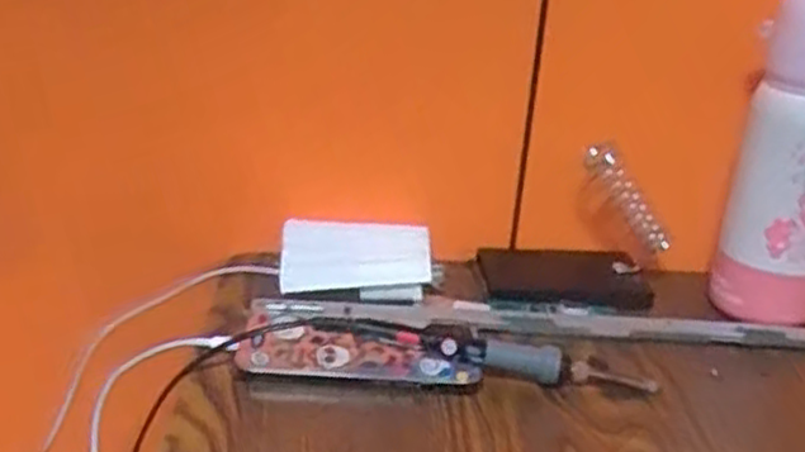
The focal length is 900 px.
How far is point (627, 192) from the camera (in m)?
0.598
